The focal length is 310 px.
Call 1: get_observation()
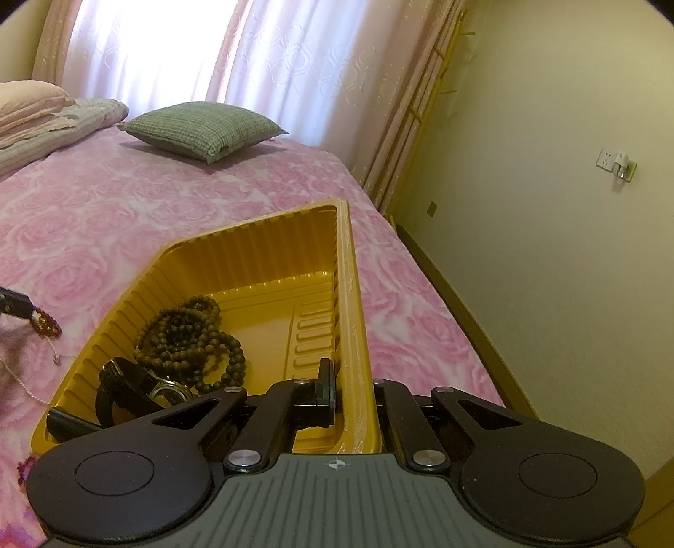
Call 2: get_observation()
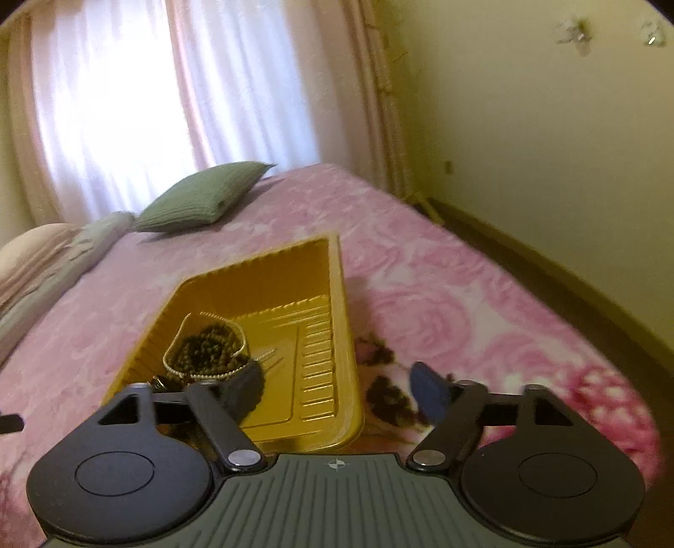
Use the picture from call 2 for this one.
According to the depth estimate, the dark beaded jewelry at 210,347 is 0.295 metres from the camera.
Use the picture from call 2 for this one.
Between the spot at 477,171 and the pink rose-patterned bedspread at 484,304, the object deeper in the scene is the spot at 477,171.
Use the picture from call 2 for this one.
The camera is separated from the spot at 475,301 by 0.295 metres.
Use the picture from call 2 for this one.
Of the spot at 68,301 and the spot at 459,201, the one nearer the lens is the spot at 68,301.
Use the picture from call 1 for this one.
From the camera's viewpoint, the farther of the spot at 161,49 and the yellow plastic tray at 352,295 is the spot at 161,49.
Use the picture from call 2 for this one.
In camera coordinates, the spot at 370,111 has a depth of 1.690 metres.
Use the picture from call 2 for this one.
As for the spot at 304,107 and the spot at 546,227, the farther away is the spot at 304,107.
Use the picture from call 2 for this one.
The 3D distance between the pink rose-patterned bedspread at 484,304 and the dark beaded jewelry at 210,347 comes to 0.277 metres.
